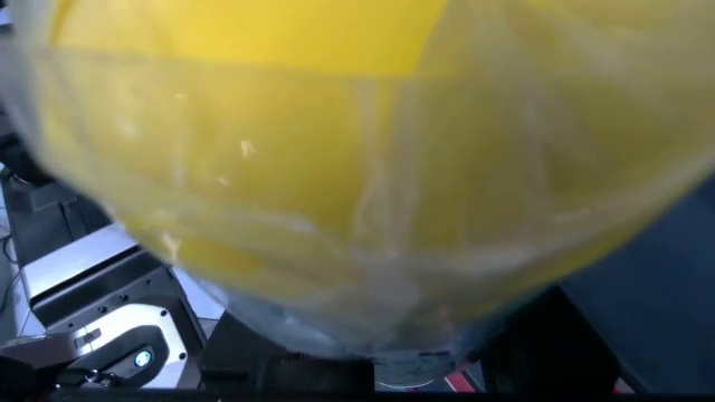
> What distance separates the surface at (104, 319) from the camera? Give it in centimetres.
Approximately 42.2cm
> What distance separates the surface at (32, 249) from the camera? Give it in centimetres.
Approximately 45.3cm
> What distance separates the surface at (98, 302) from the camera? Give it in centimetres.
Approximately 43.7cm
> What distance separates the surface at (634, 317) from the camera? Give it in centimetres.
Approximately 23.3cm
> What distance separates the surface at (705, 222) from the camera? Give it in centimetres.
Approximately 26.0cm
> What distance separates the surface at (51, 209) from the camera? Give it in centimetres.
Approximately 48.7cm
